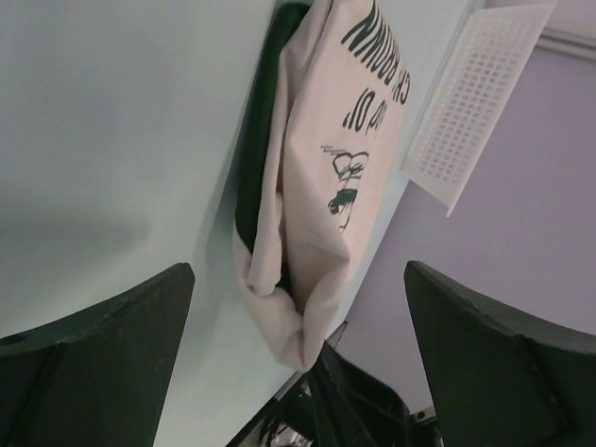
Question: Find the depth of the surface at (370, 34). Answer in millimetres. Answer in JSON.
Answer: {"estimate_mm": 195}

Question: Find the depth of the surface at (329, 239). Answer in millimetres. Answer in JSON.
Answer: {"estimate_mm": 206}

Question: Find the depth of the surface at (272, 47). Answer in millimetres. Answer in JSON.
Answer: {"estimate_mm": 171}

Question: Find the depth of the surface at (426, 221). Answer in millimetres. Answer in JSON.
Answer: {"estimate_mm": 817}

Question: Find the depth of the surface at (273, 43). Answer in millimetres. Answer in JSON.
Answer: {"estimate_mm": 170}

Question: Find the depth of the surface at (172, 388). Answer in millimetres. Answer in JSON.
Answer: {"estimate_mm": 239}

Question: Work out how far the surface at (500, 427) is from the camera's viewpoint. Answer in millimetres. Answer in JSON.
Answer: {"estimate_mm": 79}

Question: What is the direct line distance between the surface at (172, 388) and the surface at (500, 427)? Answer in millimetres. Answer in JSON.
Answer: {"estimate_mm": 213}

